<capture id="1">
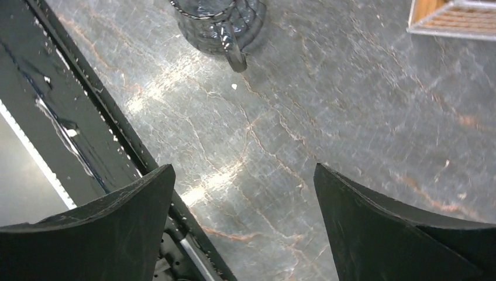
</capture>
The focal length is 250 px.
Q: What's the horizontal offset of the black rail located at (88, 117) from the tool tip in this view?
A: left: 0.220 metres
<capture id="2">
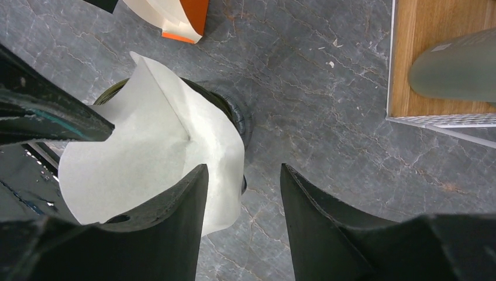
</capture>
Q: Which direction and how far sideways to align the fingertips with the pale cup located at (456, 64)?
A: right: 0.191 metres
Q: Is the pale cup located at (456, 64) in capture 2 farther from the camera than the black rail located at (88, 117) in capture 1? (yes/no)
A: no
